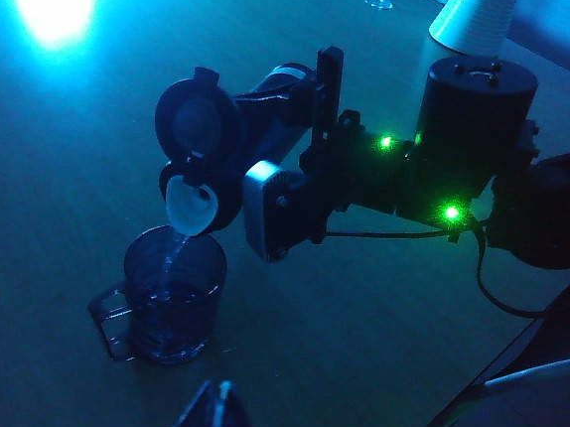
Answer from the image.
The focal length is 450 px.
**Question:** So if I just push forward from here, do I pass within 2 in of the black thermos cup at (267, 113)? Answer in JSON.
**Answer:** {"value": true}

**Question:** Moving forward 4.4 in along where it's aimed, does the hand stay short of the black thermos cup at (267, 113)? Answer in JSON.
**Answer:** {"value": true}

